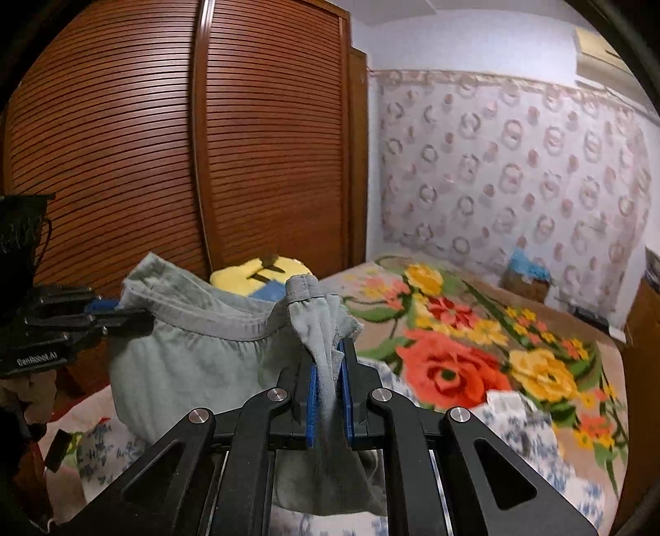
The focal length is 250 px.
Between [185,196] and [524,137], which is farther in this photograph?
[524,137]

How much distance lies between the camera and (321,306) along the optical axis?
13.8 cm

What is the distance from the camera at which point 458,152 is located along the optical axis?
1496mm

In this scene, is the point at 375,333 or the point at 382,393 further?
the point at 375,333

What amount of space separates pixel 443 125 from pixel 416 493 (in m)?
2.018

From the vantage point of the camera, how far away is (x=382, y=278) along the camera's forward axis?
113.2 centimetres

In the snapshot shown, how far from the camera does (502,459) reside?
46mm

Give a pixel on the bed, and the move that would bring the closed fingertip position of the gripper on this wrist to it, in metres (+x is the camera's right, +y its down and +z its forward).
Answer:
(474,355), offset (0.464, 0.197, 0.578)

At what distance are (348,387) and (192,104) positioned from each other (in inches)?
34.59

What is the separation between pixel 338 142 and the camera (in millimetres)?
1057

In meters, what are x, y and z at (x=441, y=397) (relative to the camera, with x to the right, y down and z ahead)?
(0.294, 0.301, 0.582)

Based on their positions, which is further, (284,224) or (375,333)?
(284,224)

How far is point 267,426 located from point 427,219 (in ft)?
6.664

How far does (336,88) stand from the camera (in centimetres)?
92.9

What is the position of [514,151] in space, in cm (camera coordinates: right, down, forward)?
(121.3, -85.0, 120.7)

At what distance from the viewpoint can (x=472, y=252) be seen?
168.4 cm

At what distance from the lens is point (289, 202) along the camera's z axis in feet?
3.245

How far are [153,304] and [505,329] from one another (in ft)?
3.420
